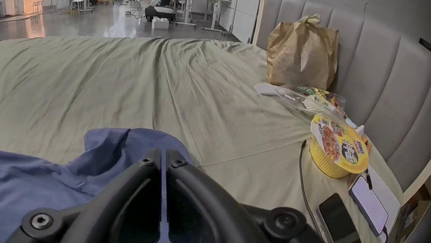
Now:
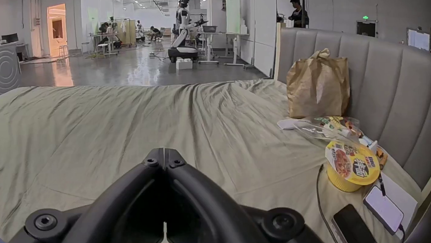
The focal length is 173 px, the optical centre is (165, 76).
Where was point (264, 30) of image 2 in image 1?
[246, 0]
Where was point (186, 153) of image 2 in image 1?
[143, 108]
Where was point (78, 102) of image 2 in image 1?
[36, 52]
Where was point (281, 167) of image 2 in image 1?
[257, 137]
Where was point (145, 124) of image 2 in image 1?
[102, 74]
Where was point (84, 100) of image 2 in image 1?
[43, 50]
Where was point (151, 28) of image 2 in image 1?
out of view
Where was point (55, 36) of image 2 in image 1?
out of view
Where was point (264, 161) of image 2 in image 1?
[237, 126]
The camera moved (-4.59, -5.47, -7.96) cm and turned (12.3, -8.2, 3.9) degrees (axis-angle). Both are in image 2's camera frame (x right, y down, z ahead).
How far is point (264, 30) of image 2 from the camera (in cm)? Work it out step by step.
Same point in image 1: (246, 0)
Lens distortion: too large to triangulate
Depth by eye ≈ 264.2 cm
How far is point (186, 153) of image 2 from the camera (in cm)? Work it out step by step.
Same point in image 1: (143, 108)
Lens distortion: too large to triangulate
Depth by eye ≈ 44.4 cm
